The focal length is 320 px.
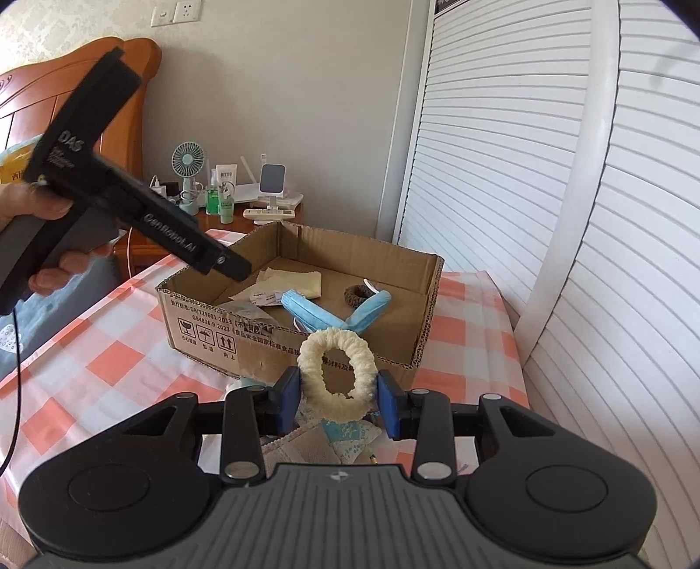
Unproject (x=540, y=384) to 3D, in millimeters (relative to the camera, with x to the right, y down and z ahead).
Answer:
(270, 112, 365)

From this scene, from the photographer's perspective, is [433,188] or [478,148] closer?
[478,148]

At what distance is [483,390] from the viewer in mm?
312

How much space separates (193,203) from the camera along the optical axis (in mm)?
834

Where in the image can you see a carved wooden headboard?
(31, 96)

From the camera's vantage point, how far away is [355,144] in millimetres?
984

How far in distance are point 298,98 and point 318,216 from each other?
1.377 feet

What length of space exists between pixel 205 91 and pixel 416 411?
1102 millimetres

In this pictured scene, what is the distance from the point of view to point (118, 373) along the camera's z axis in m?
0.282

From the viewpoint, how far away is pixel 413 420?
9.1cm

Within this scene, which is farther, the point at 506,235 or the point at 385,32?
the point at 385,32

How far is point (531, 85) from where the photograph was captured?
1.248ft

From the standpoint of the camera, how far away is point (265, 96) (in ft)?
2.839

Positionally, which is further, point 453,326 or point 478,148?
point 478,148

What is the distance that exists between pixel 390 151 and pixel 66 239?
103.0 centimetres

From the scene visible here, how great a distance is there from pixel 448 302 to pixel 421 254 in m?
0.084

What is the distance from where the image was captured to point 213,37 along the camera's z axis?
0.721 meters

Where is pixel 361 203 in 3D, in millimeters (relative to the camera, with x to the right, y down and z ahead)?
(80, -337, 1099)
